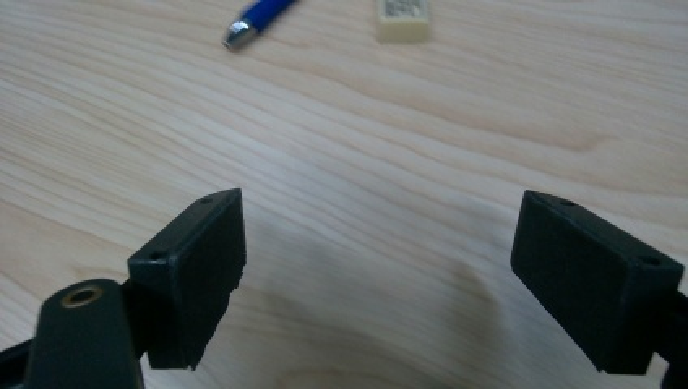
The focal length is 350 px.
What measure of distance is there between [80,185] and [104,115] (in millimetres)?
35

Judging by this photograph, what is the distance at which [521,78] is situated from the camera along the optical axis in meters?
0.156

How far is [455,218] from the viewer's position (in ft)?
0.404

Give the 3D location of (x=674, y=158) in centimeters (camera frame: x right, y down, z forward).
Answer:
(12.7, -1.4, 13.4)

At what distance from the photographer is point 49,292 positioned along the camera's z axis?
0.112 meters

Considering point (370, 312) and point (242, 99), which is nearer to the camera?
point (370, 312)

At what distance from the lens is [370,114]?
0.147 metres

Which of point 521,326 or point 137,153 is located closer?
point 521,326

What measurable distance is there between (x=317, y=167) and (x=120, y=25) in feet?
0.450

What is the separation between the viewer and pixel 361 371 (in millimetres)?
100

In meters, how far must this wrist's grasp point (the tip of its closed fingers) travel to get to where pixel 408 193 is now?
0.023

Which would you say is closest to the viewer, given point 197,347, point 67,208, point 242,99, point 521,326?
point 197,347

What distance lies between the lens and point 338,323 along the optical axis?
107 millimetres

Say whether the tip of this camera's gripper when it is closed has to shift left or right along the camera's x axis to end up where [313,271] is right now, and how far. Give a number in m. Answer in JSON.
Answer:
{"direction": "left", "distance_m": 0.018}

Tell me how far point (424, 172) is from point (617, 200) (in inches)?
2.72

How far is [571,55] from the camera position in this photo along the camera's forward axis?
0.162 meters

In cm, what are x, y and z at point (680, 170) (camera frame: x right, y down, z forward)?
(12.6, -0.9, 13.1)

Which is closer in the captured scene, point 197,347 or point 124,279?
point 197,347

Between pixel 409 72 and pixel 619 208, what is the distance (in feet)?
0.319

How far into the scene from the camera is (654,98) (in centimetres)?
14.9

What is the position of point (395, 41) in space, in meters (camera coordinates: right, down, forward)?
(0.025, -0.073, 0.167)

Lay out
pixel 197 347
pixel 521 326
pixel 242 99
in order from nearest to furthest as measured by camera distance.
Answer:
pixel 197 347 < pixel 521 326 < pixel 242 99

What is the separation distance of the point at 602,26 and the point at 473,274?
0.495 feet

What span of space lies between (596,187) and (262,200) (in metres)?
0.122

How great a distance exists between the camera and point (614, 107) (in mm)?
147

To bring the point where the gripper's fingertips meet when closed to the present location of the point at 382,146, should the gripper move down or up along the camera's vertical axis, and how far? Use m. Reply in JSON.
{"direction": "up", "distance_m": 0.027}

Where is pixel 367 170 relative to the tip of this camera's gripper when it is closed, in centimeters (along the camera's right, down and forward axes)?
(0.0, -1.7, 2.1)
